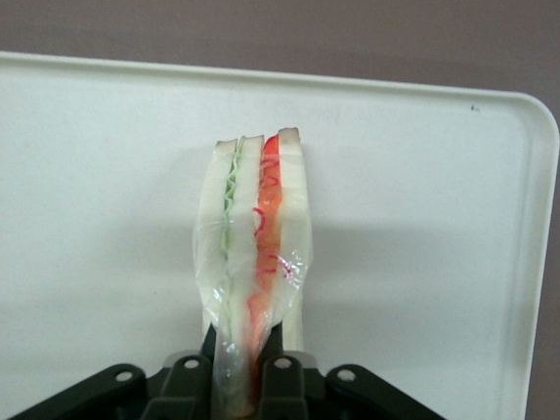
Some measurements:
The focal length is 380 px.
Locate the wrapped wedge and estimate the distance from the camera (centimeters).
Answer:
(x=253, y=268), 13.7 cm
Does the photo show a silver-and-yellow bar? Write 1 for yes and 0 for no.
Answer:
0
Distance between the spot at (x=441, y=161) and the spot at (x=104, y=248) please
Report lengths in centimeters.
Answer:
22.2 cm
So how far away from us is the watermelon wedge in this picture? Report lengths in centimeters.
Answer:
not found
How far is the spot at (x=339, y=176) from where the picture was taken? Report lengths in centimeters.
Answer:
24.3 cm
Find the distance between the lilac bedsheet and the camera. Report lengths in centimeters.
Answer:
no lilac bedsheet visible
